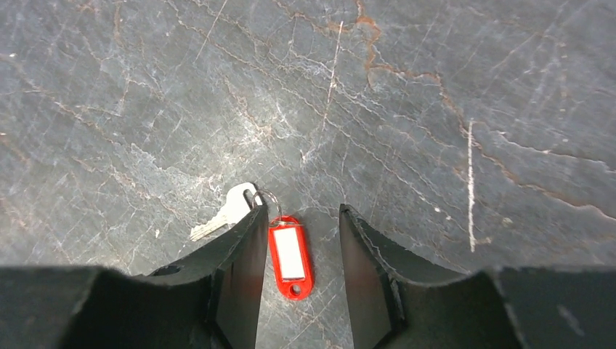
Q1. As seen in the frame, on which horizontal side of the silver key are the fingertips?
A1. Right

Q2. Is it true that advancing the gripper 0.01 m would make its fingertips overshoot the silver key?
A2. No

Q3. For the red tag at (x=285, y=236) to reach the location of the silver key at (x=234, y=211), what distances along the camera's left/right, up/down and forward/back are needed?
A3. Left by 0.032 m; up by 0.013 m; forward by 0.010 m

